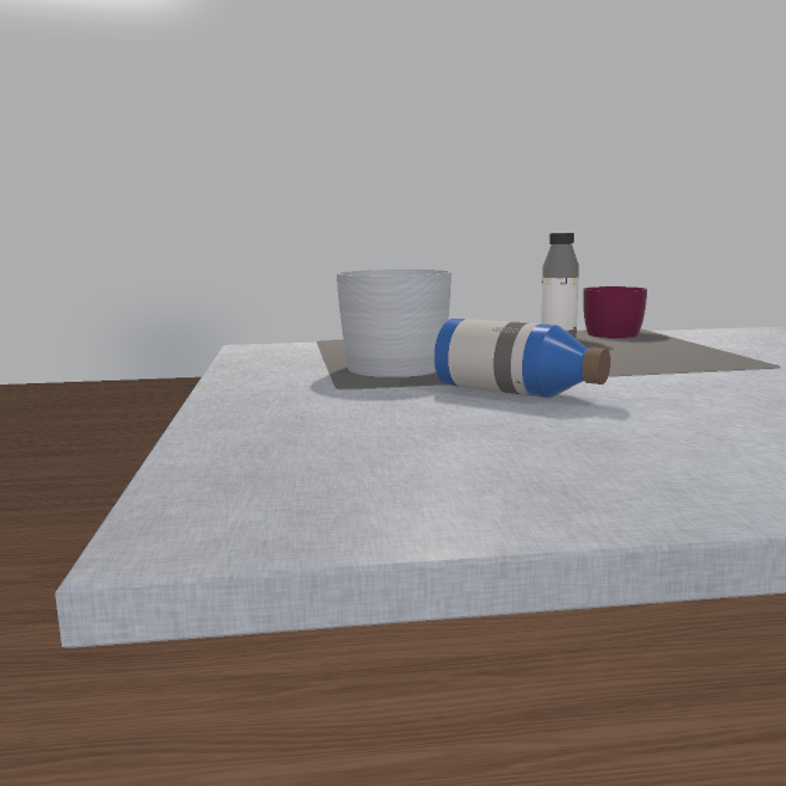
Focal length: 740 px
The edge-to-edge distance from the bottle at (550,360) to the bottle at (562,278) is 262 mm.
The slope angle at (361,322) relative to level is 85°.
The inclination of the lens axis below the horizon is 13°.
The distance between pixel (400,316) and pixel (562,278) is 297 mm.
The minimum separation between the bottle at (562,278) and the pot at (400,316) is 198 mm.
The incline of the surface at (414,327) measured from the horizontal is 85°.
